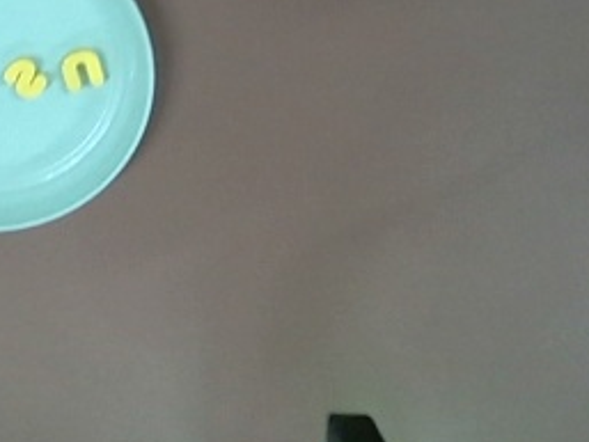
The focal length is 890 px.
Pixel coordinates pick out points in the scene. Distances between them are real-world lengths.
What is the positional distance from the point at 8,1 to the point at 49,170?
111 mm

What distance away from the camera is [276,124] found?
0.57m

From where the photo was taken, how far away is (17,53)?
500mm

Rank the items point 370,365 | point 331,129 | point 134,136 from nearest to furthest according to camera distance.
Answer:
point 134,136
point 331,129
point 370,365

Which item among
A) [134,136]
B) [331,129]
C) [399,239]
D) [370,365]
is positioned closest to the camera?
[134,136]

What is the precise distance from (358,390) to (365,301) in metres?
0.08

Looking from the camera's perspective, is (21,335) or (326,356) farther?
(326,356)

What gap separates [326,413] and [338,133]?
233mm

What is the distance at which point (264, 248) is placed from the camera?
2.012ft

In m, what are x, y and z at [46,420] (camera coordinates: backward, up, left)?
(-0.649, -0.146, 0.181)

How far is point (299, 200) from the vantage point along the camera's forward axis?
0.60 metres

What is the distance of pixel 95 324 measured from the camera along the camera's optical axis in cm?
61.4

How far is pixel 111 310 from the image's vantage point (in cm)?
61.1

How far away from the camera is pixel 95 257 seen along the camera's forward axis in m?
0.59

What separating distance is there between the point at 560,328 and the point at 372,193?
0.640 feet

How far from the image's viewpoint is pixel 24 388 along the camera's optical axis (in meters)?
0.63

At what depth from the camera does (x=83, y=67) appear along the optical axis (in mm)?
512

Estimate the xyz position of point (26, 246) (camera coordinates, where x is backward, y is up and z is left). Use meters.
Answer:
(-0.571, -0.018, 0.176)

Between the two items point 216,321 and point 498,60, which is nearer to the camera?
point 498,60

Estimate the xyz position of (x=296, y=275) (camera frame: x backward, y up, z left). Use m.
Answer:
(-0.630, -0.037, 0.000)

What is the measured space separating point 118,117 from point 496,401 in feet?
1.25

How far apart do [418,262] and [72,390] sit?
0.26m

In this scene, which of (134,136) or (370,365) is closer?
(134,136)
